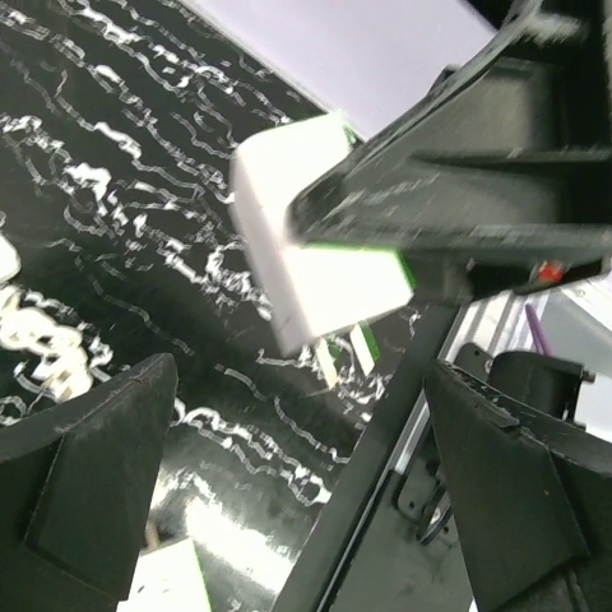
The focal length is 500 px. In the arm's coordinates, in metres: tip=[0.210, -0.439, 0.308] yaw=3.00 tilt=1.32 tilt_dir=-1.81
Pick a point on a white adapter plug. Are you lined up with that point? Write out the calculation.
White adapter plug: pixel (324, 290)
Where the gripper would land if lowered vertically: (301, 375)
Offset right in the picture ~ -0.005 m, after correcting for the viewing angle (in raw pixels, the point is right of the landing spot)
Offset up in the picture ~ 0.014 m
Picture right, in the arm's axes = (cos(yaw), sin(yaw)) = (cos(3.00), sin(3.00)) = (-0.990, 0.141)
Picture up, in the arm's axes = (-sin(yaw), cos(yaw)) = (-0.141, -0.990)
Move = offset right * picture right + offset up * picture up = -0.005 * (-0.990, 0.141) + 0.014 * (-0.141, -0.990) = (0.003, -0.015) m
New position = tip + move = (0.210, -0.439) + (0.003, -0.015) = (0.213, -0.454) m
Distance to move = sqrt(0.003**2 + (-0.015)**2) = 0.015 m
Lined up (within 0.02 m)? 0.015 < 0.02, so yes
